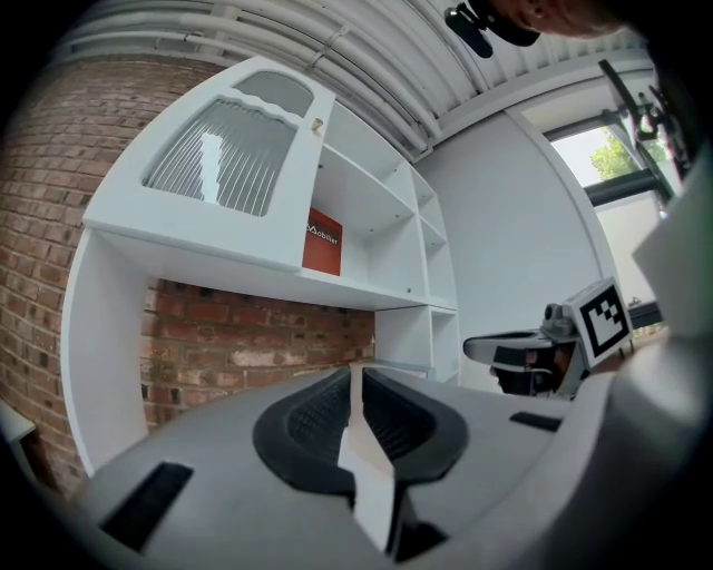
(1) What is the distance between the spot at (410, 249) and the spot at (450, 328), measured point to point (cm)? Number only.
Solution: 39.6
(2) In this image, is the spot at (491, 302) over 47 cm away from the camera? True or false?
Solution: true
(3) Am I right that the spot at (450, 328) is closer to the camera than the spot at (427, 261), or not? True or false?
Solution: true
(4) camera to the spot at (410, 249) distance pls
[cm] Number only.
Solution: 55.3
(5) Find the depth of the spot at (472, 370). [cm] Number only.
Solution: 80.3
(6) If I'm looking through this camera, how far away is the spot at (283, 192) (cm)? Number only.
Solution: 22.0
(7) From this vantage point, how far off is the spot at (455, 323) (cm)? Number only.
Solution: 65.0
(8) What is the true 3D distance from the spot at (283, 192) to the spot at (427, 261) (cm)? Number only.
Solution: 74.4
